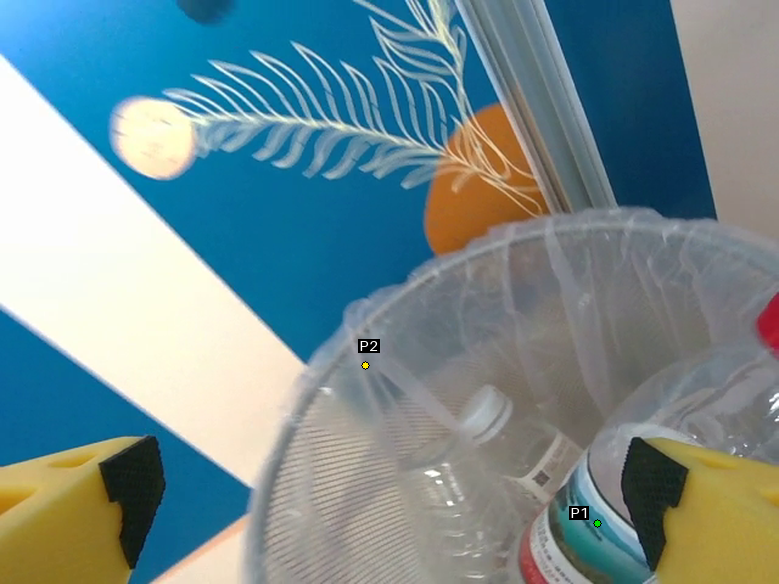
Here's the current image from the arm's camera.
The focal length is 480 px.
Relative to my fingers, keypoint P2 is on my left.
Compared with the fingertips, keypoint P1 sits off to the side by 8 centimetres to the right.
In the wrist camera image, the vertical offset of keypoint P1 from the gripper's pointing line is 10 centimetres down.
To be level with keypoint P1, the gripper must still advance 6 centimetres.
